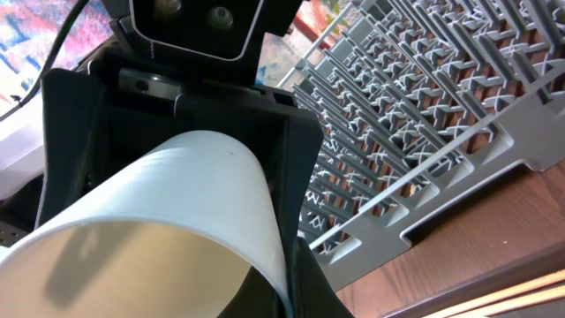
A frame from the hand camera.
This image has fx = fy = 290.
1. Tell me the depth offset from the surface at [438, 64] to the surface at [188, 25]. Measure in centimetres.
I'd say -34.6 centimeters.
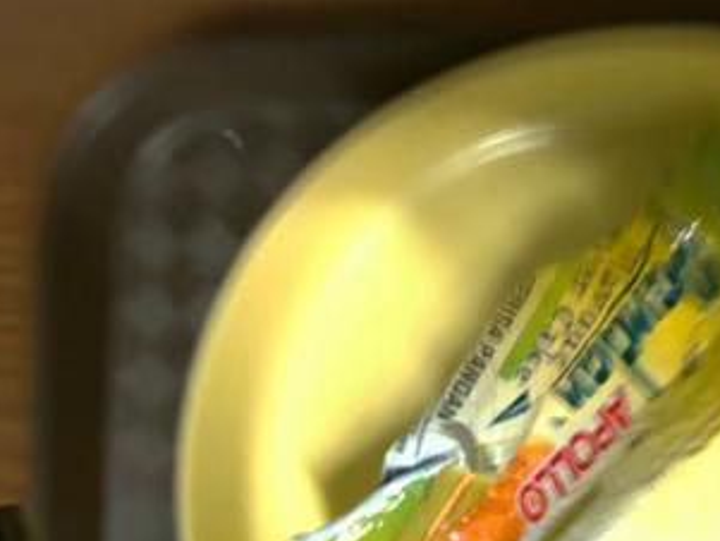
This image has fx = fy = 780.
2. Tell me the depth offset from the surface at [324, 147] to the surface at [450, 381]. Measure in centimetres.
I'd say -3.0 centimeters.
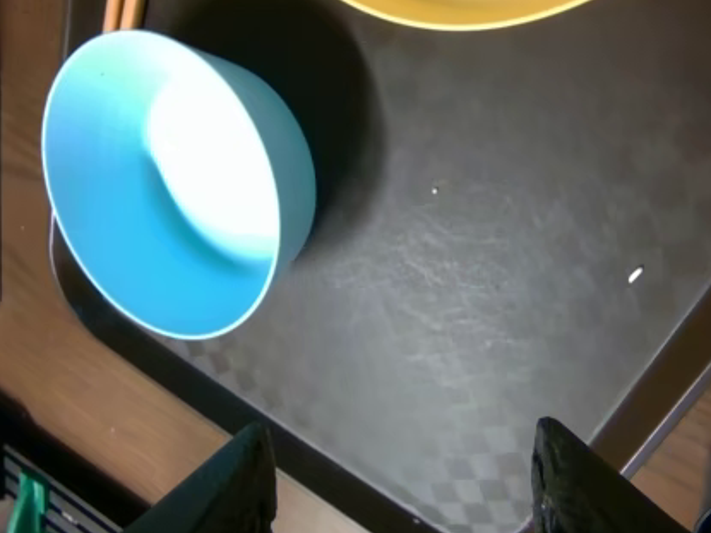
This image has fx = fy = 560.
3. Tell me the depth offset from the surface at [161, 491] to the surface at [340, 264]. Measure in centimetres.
I'd say -13.0 centimeters.
